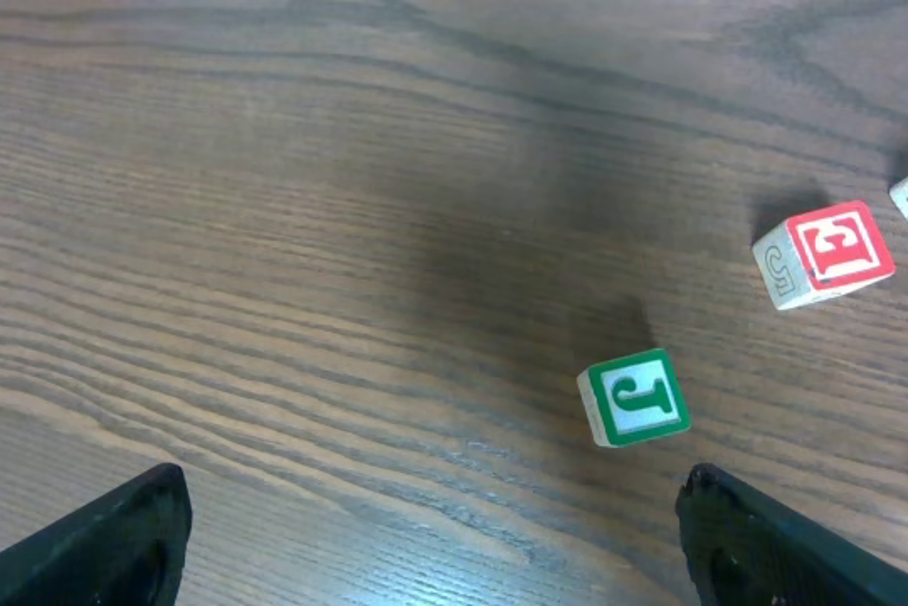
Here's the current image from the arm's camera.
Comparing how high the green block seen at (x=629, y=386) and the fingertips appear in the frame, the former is higher.
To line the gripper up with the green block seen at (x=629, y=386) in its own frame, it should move 0.073 m right and 0.041 m down.
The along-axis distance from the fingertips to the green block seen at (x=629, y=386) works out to 0.094 m.
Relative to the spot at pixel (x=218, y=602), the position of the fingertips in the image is higher.
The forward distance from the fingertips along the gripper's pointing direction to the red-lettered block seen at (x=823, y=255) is 0.116 m.
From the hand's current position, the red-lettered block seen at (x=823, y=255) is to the right.
